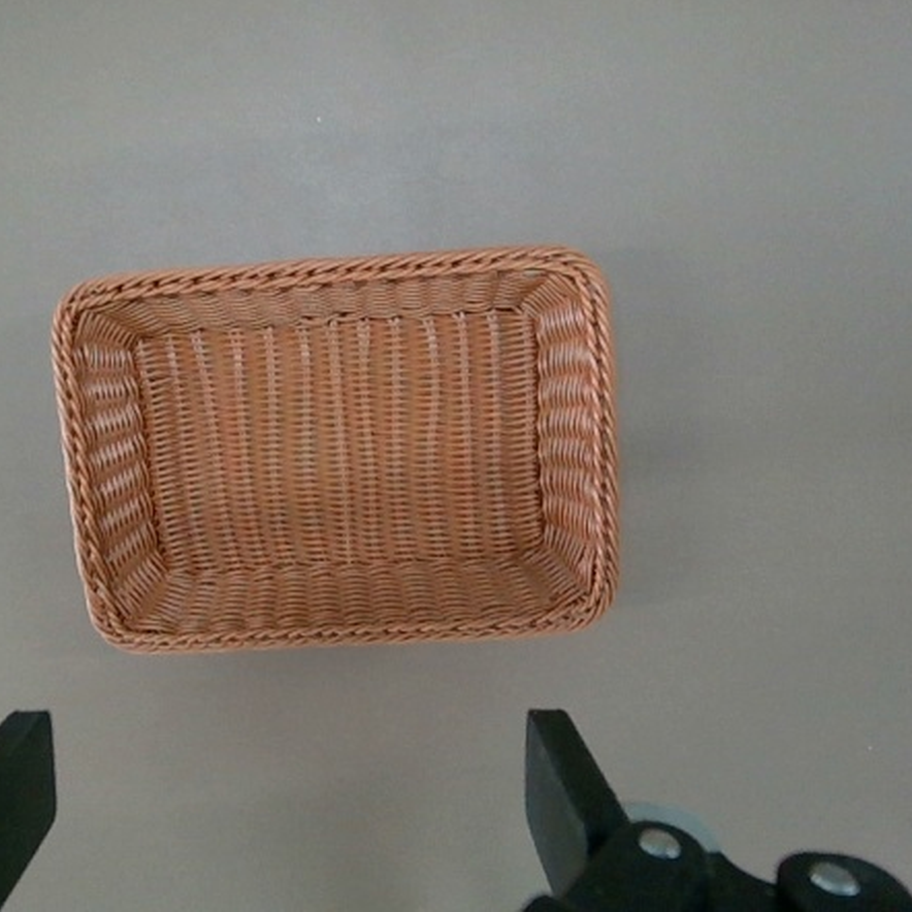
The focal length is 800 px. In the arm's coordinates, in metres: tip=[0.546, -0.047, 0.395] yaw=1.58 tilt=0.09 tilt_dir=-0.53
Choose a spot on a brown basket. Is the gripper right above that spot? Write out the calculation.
Brown basket: pixel (324, 448)
Where the gripper would land: (355, 419)
Offset right in the image ≈ -0.021 m
Offset up in the image ≈ -0.020 m
Image right, in the arm's axes = (cos(yaw), sin(yaw)) = (cos(1.58), sin(1.58)) = (-0.009, 1.000)
Image up, in the arm's axes = (-sin(yaw), cos(yaw)) = (-1.000, -0.009)
Move = offset right × image right + offset up × image up = -0.021 × (-0.009, 1.000) + (-0.020) × (-1.000, -0.009) = (0.020, -0.021) m
Target = tip + move = (0.546, -0.047) + (0.020, -0.021) = (0.566, -0.068) m
Distance to move = √(0.020² + (-0.021)²) = 0.029 m
Lined up (within 0.02 m)? 0.029 ≥ 0.02, so no
